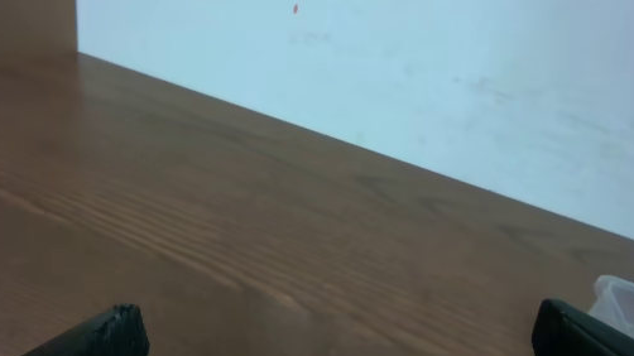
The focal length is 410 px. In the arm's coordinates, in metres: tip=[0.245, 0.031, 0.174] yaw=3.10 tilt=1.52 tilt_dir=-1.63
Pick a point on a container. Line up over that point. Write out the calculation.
Container: at (618, 293)
Going straight down, the gripper lands: below the image
Gap right in the image ≈ 0.244 m
Gap up in the image ≈ 0.153 m
Image right, in the arm's axes = (cos(yaw), sin(yaw)) = (cos(3.10), sin(3.10)) = (-0.999, 0.042)
Image up, in the arm's axes = (-sin(yaw), cos(yaw)) = (-0.042, -0.999)
Move = gap right × image right + gap up × image up = 0.244 × (-0.999, 0.042) + 0.153 × (-0.042, -0.999) = (-0.250, -0.143) m
Target = tip + move = (0.245, 0.031) + (-0.250, -0.143) = (-0.005, -0.112) m
Distance to move = √((-0.250)² + (-0.143)²) = 0.288 m
Already lined up (within 0.02 m)? 0.288 ≥ 0.02, so no
